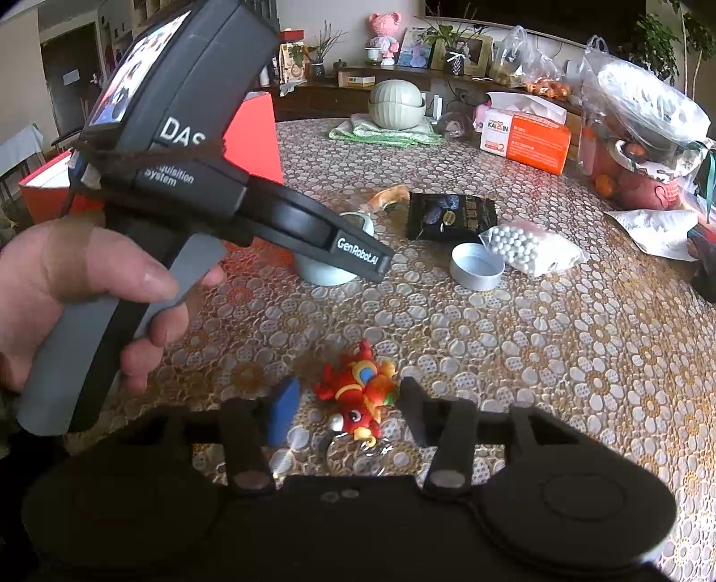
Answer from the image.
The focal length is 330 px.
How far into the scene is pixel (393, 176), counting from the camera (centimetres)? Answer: Depth: 36 centimetres.
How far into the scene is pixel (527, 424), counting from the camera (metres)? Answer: Close to 0.07 metres.
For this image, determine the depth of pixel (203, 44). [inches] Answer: Pixel (203, 44) sits about 3 inches away.
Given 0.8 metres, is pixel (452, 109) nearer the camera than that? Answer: no
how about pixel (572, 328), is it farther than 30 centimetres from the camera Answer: no
